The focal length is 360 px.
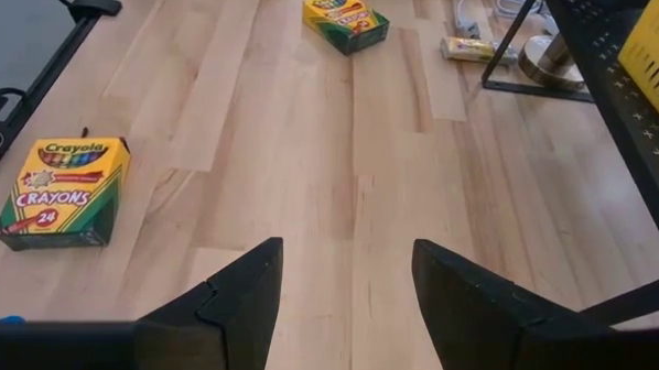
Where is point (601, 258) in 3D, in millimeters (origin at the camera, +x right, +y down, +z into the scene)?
(255, 69, 337)

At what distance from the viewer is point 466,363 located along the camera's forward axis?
75 millimetres

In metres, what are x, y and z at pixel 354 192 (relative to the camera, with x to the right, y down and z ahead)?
(0.024, 0.007, 0.349)

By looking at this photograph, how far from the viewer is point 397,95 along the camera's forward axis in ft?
1.423

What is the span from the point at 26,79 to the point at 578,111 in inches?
25.55

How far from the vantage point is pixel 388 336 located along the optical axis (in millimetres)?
276

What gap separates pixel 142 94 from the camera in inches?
15.39

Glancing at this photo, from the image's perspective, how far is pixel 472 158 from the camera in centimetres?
39.0

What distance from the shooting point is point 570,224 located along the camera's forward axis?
35.5cm

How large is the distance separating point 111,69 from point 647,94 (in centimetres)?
50.1

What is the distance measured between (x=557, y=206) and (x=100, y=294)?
0.424 metres

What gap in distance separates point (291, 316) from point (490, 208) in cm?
22.0

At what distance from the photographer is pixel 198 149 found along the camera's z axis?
358mm

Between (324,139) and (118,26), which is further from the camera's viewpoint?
(118,26)

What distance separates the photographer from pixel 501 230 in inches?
13.46

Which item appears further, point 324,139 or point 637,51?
point 324,139

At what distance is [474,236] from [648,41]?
188 millimetres

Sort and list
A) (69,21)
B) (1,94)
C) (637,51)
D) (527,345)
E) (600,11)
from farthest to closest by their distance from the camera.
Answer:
(69,21), (1,94), (600,11), (637,51), (527,345)

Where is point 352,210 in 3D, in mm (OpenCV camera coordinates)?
(21, 24, 336)

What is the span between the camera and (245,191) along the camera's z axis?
0.336 m

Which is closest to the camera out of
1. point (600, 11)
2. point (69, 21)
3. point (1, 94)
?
point (600, 11)

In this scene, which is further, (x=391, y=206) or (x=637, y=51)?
(x=391, y=206)

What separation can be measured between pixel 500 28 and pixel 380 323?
482mm
